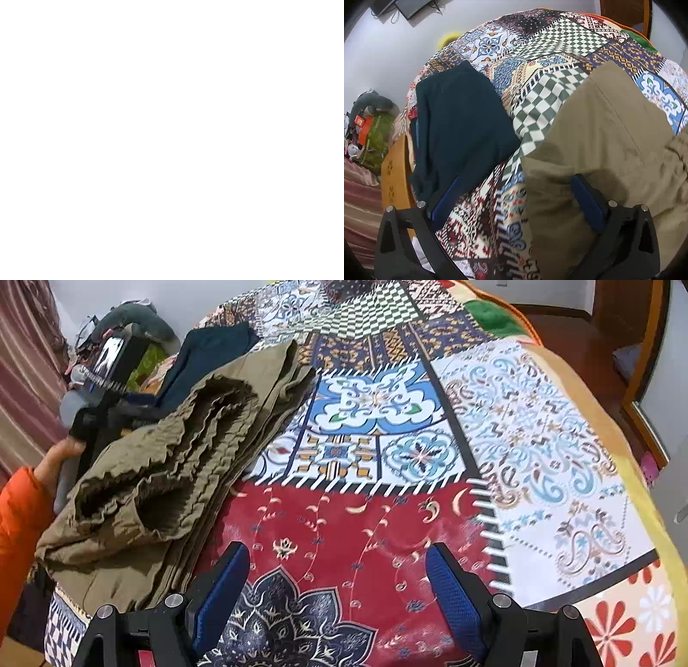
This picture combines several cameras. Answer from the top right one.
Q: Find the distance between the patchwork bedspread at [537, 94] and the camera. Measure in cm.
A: Roughly 17.1 cm from the viewpoint.
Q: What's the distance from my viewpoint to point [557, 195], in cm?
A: Point [557, 195] sits about 9.7 cm away.
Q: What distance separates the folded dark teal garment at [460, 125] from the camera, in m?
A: Roughly 0.227 m.
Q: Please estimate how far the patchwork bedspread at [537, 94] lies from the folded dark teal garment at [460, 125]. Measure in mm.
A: About 149 mm.
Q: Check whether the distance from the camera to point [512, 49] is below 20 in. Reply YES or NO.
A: YES.
